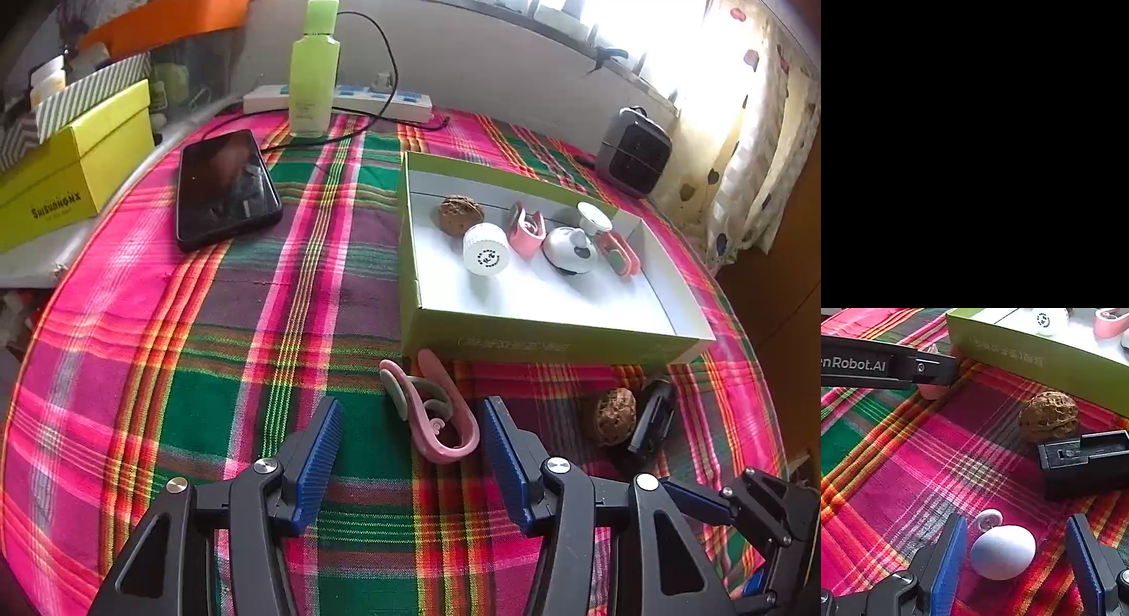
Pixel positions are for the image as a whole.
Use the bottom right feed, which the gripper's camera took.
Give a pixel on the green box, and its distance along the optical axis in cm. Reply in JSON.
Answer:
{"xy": [1110, 379], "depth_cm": 14.4}

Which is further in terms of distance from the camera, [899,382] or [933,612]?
[899,382]

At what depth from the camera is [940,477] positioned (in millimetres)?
152

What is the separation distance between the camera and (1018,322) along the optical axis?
238 mm

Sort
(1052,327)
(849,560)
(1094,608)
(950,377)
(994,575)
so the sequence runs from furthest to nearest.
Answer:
(1052,327) > (950,377) > (849,560) > (994,575) > (1094,608)

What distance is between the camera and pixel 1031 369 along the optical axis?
0.178 metres

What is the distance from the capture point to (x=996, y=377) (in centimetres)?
19.4

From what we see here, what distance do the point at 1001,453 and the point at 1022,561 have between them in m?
0.068

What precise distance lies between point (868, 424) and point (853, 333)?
0.545 feet

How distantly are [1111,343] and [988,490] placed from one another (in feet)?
0.537

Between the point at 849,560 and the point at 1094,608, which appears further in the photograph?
the point at 849,560

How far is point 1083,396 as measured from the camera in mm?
166

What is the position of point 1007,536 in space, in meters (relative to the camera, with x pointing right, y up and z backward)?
(0.012, -0.027, -0.103)

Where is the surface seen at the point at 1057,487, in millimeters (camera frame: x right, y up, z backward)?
(37, -12, -127)

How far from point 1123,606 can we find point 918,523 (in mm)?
99

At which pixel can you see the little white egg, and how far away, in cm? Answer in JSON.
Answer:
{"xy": [1003, 551], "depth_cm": 10.1}

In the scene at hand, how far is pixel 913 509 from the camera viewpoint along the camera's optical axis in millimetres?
143

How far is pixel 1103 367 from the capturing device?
0.142 meters

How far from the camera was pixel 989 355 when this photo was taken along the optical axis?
0.632 ft
